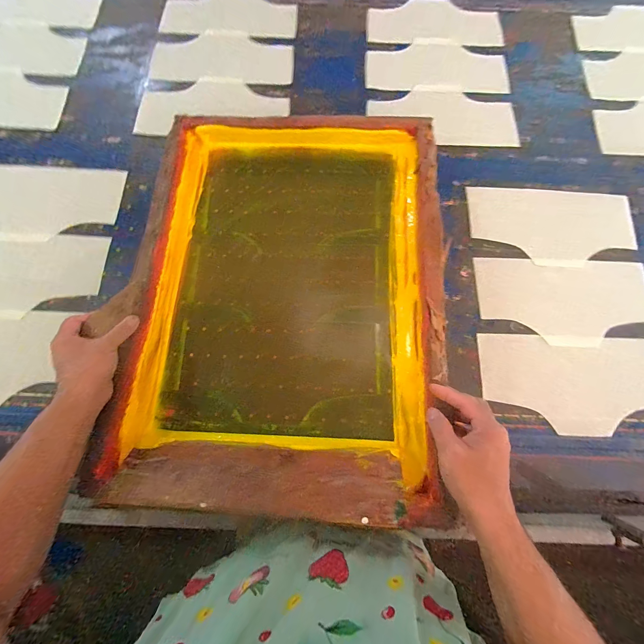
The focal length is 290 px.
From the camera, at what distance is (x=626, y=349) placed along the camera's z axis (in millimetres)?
527

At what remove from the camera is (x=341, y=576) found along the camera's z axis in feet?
1.01

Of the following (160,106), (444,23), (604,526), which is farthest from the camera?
(444,23)

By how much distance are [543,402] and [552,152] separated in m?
0.54

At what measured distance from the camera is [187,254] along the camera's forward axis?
1.844 feet

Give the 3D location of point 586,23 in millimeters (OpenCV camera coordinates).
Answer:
(650, -734, 714)

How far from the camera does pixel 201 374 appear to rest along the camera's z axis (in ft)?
1.63

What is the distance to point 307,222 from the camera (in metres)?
0.57

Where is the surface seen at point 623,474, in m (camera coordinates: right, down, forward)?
(0.515, 0.260, 0.496)

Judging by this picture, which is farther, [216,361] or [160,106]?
[160,106]

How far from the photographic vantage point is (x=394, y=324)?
0.49m

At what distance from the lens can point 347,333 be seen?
498 mm

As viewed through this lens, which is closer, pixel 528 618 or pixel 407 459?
pixel 528 618

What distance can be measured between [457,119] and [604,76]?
404 mm

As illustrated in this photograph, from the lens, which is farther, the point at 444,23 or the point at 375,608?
the point at 444,23

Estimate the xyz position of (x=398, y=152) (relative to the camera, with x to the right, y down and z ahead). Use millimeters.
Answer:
(155, -347, 594)

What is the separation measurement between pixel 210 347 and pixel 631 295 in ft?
2.61

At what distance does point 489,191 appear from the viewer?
604 mm

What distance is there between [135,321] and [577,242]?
830 millimetres

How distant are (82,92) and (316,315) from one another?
75.1 centimetres

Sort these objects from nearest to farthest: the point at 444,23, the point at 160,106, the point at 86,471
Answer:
the point at 86,471
the point at 160,106
the point at 444,23

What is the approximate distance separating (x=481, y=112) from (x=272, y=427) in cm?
80.6

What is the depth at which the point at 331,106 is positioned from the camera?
25.74 inches
